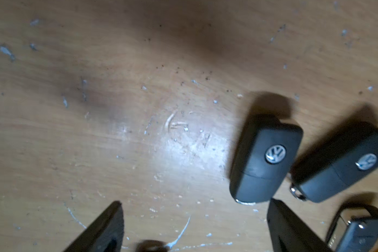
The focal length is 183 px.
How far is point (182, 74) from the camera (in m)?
0.10
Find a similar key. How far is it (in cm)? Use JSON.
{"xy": [341, 164], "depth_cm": 12.2}
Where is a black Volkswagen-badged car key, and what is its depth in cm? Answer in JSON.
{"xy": [266, 157], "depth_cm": 11.3}
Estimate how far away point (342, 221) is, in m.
0.16
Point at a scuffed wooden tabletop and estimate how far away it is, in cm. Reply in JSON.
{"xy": [95, 53], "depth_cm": 9.6}
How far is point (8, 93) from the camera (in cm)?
10.1
